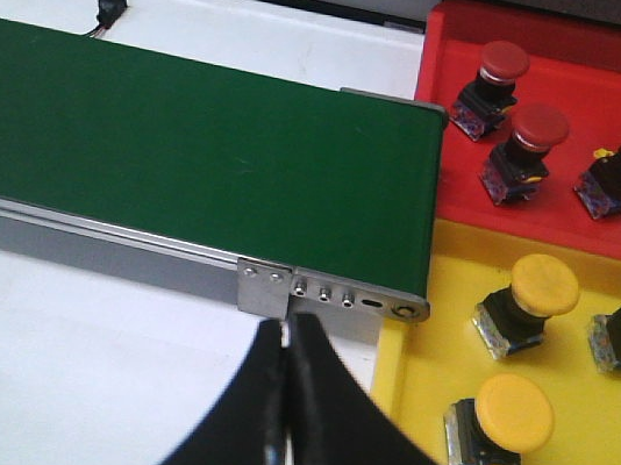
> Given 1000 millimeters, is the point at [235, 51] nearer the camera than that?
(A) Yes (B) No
(A)
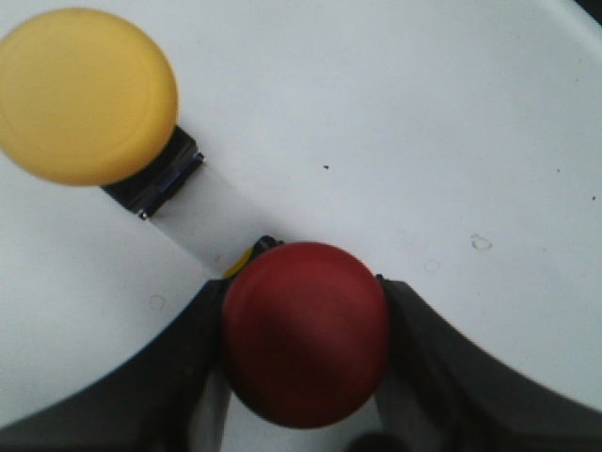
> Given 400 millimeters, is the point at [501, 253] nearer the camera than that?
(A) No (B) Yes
(B)
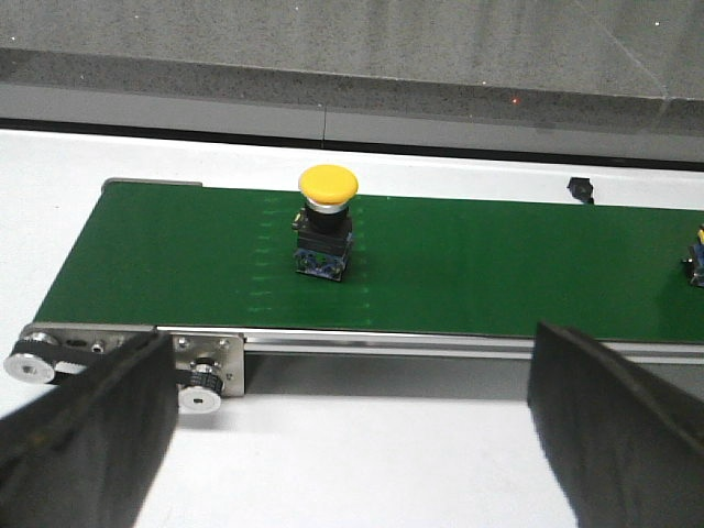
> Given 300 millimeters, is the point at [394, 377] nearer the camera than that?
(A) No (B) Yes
(A)
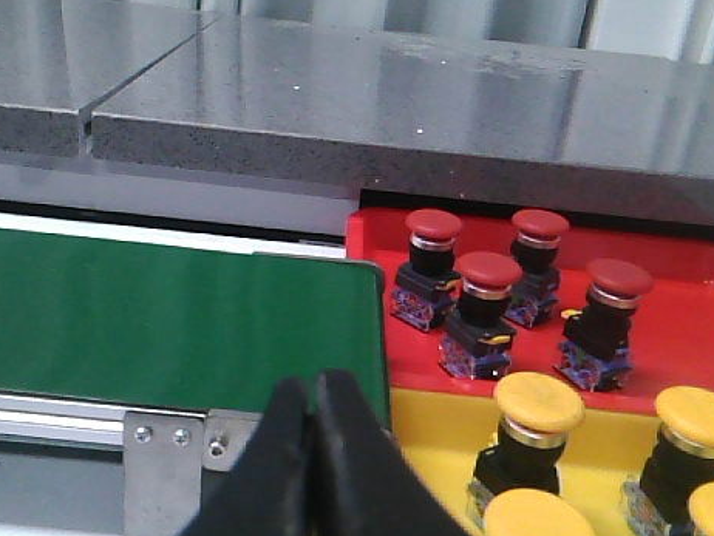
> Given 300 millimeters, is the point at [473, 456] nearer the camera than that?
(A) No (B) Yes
(A)
